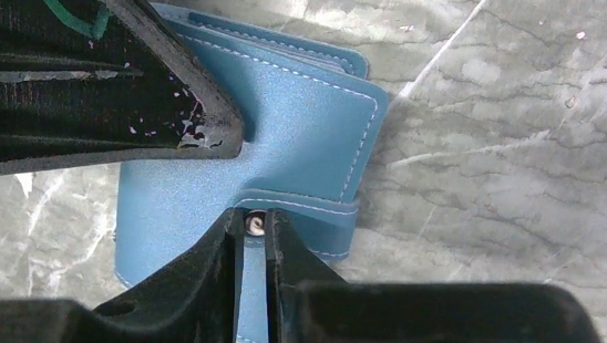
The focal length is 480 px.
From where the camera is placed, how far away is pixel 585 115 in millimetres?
138

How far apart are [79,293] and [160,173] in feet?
0.32

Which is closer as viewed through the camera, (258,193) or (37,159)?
(37,159)

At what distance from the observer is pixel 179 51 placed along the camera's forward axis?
12.2 centimetres

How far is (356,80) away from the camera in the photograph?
0.13m

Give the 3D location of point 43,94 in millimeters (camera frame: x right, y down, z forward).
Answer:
(-64, -19, 113)

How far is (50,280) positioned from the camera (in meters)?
0.22

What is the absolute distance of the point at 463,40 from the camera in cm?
13.7

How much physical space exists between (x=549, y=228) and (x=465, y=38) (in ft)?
0.21

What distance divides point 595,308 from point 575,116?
6.6 cm

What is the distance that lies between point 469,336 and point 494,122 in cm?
12.1

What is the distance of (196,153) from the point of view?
0.13 meters

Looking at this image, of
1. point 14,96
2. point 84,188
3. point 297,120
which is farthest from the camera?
point 84,188

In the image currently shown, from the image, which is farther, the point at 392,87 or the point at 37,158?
the point at 392,87

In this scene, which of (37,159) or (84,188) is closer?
(37,159)

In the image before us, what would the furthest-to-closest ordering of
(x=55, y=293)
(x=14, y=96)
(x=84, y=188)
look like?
(x=55, y=293) → (x=84, y=188) → (x=14, y=96)

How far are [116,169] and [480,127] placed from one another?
13.0 cm

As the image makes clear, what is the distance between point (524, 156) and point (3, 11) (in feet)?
0.47

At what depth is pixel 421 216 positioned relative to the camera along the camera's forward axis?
6.35 inches

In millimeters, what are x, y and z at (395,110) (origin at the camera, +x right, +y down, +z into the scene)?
(28, -19, 149)

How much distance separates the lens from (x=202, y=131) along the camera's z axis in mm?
131

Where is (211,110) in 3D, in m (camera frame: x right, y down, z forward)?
(-0.025, -0.017, 0.129)

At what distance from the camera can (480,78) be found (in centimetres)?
14.0
